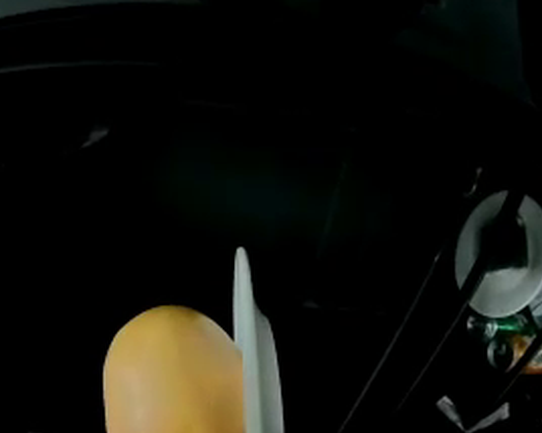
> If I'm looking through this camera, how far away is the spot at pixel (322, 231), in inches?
Close to 16.9 in.
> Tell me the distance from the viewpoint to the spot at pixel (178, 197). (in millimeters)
Looks like 411 mm.
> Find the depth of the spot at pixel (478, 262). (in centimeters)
The camera is 19.0 cm from the spot at pixel (478, 262).
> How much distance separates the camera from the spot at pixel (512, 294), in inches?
Somewhere near 10.9 in.
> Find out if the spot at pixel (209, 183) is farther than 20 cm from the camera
Yes
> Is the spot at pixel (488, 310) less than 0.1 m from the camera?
No
